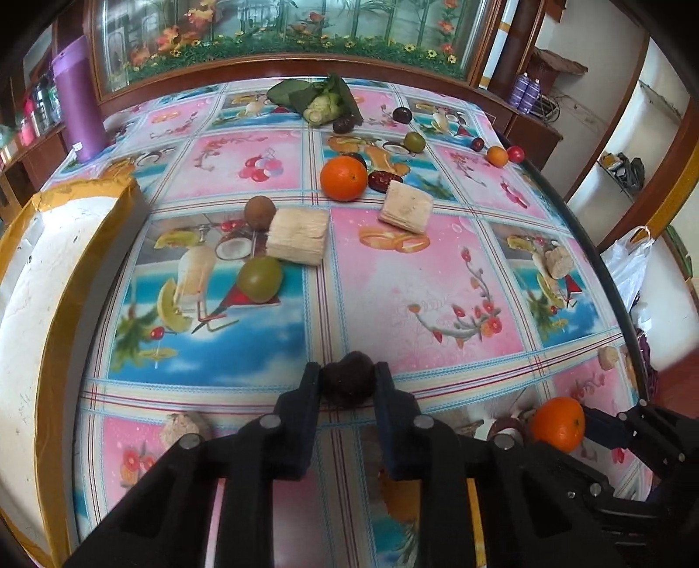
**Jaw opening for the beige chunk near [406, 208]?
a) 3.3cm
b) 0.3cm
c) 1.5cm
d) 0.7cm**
a

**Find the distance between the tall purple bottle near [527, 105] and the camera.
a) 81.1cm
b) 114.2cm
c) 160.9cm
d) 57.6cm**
a

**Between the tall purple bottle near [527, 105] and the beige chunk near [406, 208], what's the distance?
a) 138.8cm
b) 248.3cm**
a

